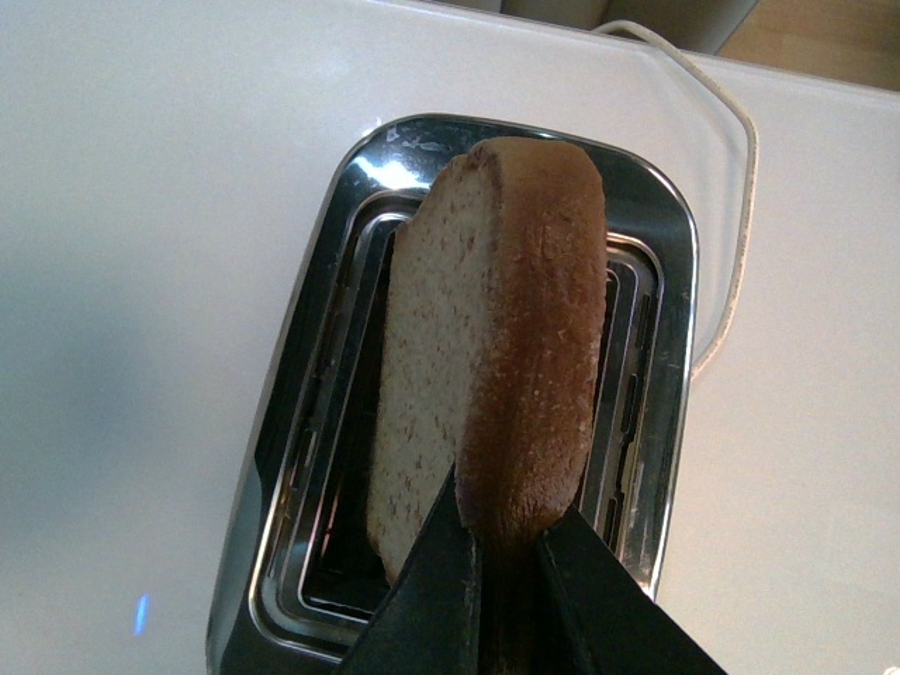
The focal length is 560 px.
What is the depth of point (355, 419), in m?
0.210
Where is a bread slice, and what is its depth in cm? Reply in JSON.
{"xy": [498, 266], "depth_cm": 7.9}
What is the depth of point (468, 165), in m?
0.110
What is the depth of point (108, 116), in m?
0.439
